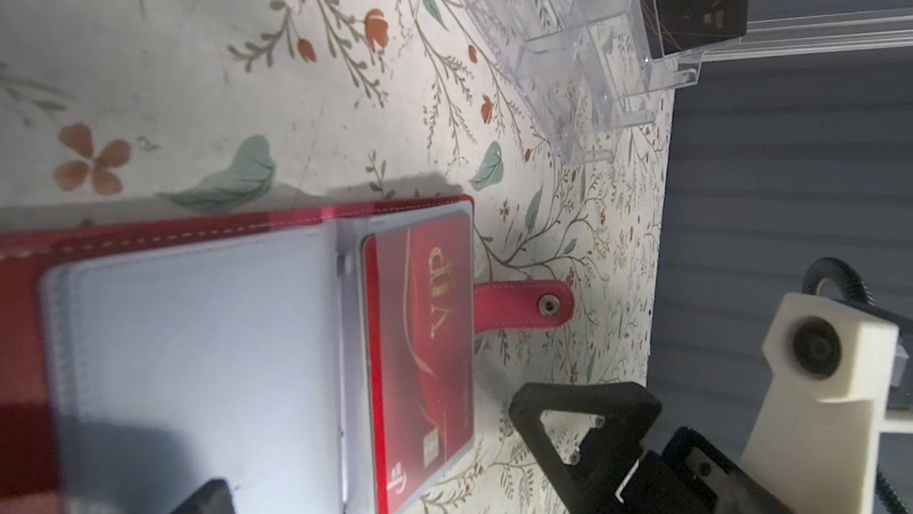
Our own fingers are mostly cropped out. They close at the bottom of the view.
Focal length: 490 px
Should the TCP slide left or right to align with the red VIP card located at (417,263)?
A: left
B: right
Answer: A
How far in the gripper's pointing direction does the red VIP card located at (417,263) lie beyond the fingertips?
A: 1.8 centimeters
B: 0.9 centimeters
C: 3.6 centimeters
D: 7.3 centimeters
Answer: D
